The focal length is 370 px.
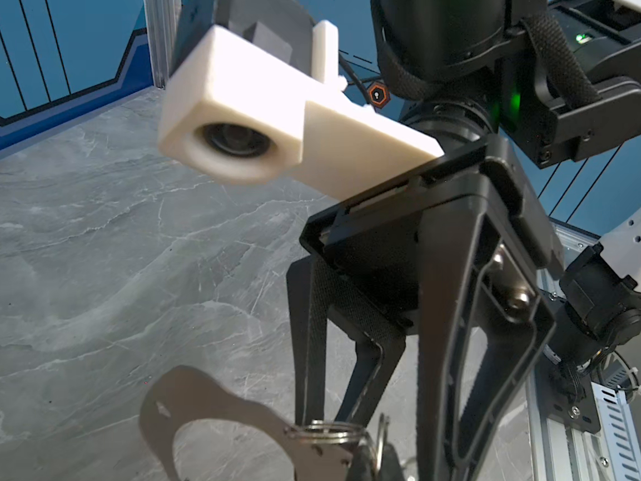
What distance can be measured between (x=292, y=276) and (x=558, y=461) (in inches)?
14.80

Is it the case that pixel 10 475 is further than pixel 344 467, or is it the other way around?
pixel 10 475

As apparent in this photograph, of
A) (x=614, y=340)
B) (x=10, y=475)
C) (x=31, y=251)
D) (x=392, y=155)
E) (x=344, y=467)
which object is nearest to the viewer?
(x=344, y=467)

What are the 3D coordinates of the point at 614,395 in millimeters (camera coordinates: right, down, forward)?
(370, 182, 416)

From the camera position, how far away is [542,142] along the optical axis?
0.177m

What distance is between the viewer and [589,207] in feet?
2.086

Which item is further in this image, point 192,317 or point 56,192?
point 56,192

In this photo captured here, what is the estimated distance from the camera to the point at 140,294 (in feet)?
1.385

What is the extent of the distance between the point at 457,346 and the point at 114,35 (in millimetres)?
775

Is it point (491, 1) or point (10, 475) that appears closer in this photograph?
point (491, 1)

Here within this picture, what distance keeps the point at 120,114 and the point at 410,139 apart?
65.8 cm

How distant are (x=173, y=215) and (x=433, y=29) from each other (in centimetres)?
43.5

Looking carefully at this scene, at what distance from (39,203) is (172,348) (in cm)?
25.5

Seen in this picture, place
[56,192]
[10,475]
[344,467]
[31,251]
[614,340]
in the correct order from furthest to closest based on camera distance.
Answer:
[56,192]
[31,251]
[614,340]
[10,475]
[344,467]

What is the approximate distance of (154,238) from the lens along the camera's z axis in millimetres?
483

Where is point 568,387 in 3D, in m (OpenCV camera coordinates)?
(0.293, 0.162, 0.399)

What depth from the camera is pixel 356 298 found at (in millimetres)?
166

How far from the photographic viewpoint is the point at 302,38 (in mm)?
112

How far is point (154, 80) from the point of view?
31.39 inches

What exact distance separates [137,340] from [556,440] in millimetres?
441

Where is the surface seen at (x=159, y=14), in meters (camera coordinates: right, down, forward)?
(-0.277, -0.376, 0.729)

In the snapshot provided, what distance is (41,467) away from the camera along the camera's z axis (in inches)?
11.90

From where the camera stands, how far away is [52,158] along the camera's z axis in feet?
1.821
